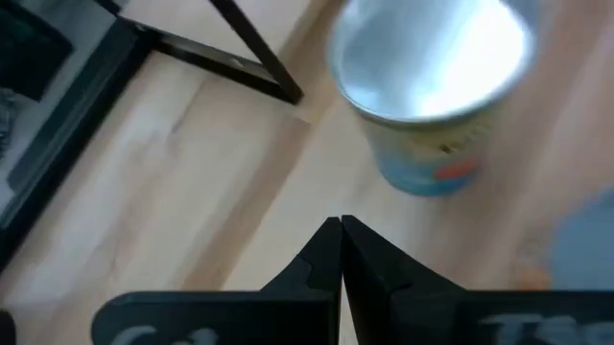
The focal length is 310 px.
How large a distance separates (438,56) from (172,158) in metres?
0.230

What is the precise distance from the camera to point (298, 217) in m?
0.209

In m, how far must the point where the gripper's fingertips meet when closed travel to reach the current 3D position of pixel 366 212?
0.088

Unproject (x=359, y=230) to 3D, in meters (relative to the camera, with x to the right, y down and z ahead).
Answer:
(0.014, 0.016, 0.092)

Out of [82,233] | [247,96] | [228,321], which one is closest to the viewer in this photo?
[228,321]

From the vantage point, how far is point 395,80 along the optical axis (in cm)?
11.6

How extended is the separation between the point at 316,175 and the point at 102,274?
0.200 metres

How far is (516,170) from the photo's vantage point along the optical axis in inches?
6.70

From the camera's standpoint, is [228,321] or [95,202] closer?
[228,321]

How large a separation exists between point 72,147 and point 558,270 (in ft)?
1.286

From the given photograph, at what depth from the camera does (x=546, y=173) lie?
0.539 feet

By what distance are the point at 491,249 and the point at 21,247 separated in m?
0.410

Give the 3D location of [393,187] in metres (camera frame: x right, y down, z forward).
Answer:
(0.052, 0.007, 0.192)

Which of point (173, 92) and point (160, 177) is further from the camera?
point (173, 92)

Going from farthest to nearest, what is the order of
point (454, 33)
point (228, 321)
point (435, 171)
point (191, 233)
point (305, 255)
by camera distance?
point (191, 233) > point (435, 171) > point (454, 33) > point (305, 255) > point (228, 321)

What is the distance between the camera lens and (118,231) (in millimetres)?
265

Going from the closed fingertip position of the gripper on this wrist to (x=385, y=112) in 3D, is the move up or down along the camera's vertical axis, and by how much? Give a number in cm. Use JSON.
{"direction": "up", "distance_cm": 4.2}

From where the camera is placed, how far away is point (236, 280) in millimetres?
211

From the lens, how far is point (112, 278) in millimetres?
251

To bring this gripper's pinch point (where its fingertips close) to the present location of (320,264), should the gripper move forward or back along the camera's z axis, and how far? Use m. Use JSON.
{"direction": "back", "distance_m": 0.040}

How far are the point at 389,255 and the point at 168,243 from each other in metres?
0.214

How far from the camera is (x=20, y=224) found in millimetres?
307

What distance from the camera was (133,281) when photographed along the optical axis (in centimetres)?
24.2

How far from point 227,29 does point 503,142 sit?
19.8cm

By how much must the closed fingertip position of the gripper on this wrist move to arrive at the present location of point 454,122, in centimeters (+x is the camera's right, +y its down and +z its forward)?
(4.1, -3.8, 0.1)

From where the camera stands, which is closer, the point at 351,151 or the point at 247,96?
the point at 351,151

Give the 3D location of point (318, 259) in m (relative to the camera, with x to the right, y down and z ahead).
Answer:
(0.002, 0.019, 0.072)
